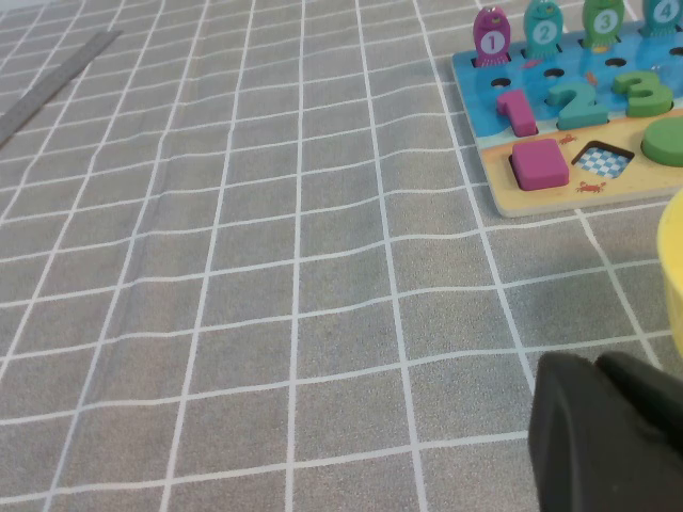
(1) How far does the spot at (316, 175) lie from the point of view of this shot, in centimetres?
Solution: 38.3 centimetres.
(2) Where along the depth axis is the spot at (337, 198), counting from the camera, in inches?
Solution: 14.2 inches.
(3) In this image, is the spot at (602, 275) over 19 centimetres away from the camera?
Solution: Yes.
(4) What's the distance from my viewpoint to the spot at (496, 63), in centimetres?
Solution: 42.9 centimetres.
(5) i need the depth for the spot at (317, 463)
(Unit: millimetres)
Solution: 243 millimetres.
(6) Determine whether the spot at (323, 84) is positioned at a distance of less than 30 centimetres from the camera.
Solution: No.
